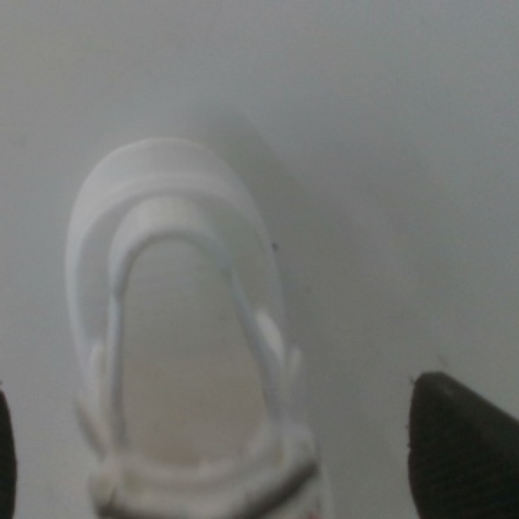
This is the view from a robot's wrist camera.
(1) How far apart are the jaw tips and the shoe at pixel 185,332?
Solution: 39 millimetres
